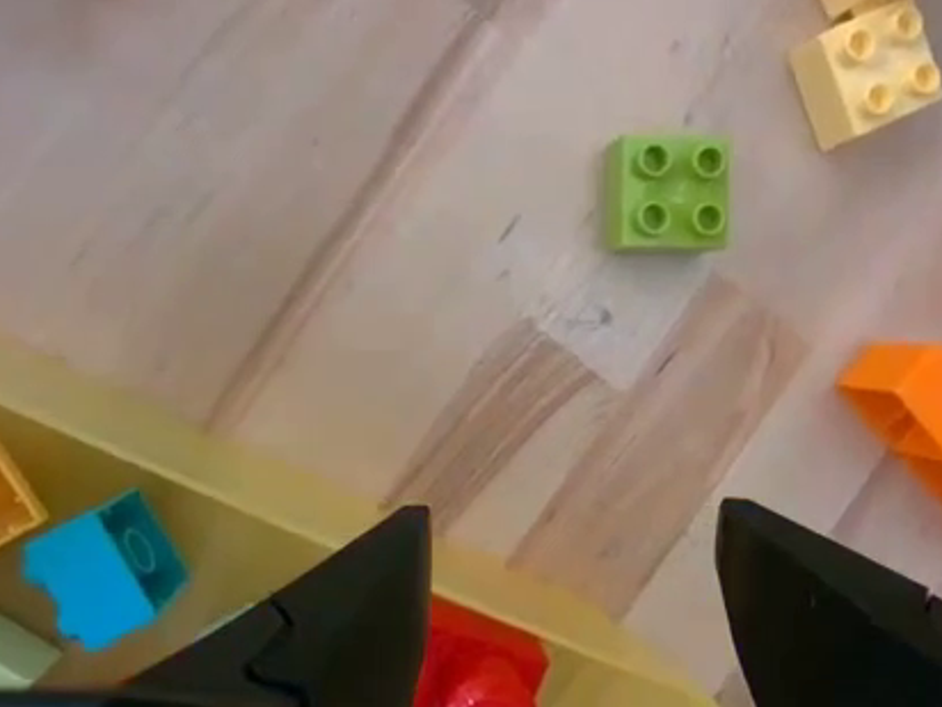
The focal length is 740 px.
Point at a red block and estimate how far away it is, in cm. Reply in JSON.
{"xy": [488, 662], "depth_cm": 20.4}
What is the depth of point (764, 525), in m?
0.097
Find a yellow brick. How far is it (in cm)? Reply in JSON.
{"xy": [867, 76], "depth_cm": 21.3}
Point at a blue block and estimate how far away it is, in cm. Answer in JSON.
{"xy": [106, 566], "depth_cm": 18.5}
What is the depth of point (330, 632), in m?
0.067
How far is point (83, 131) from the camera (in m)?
0.204
